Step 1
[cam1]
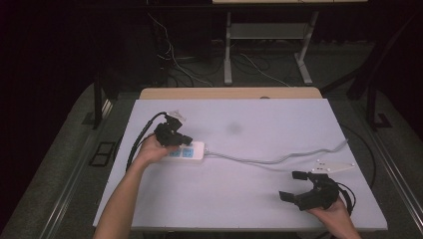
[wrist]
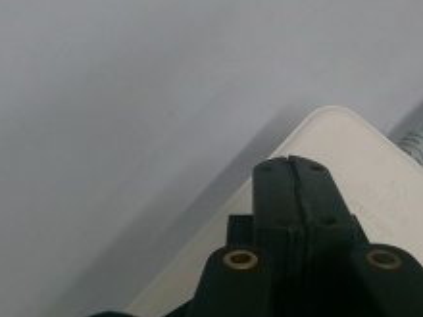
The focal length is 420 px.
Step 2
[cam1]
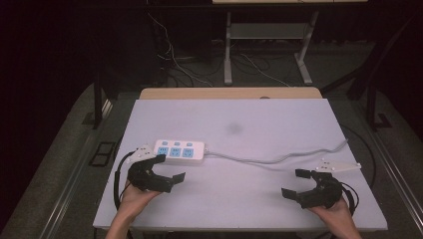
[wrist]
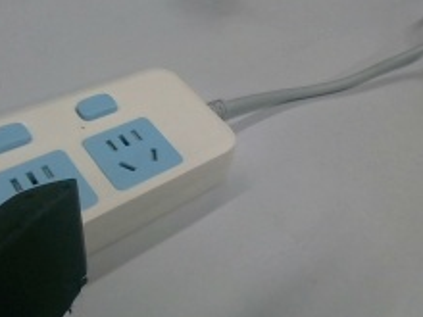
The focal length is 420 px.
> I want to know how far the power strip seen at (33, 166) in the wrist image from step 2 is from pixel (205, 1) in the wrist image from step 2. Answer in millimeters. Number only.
222
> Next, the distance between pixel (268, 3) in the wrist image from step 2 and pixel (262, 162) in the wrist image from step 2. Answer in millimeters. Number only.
183
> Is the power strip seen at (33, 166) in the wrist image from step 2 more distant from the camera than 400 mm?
No.
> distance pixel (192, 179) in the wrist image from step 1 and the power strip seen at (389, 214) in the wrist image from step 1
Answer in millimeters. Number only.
69
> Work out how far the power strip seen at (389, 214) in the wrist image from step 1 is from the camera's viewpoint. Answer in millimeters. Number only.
121
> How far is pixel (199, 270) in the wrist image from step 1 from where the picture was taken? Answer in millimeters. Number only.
112
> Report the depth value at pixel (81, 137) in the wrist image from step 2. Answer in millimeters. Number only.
197
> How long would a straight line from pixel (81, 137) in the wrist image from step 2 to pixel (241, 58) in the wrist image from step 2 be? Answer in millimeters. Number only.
148
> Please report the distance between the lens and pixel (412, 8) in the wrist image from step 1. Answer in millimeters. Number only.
186
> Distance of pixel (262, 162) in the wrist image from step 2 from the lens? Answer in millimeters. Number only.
241
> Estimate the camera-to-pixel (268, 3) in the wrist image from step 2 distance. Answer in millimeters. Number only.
360
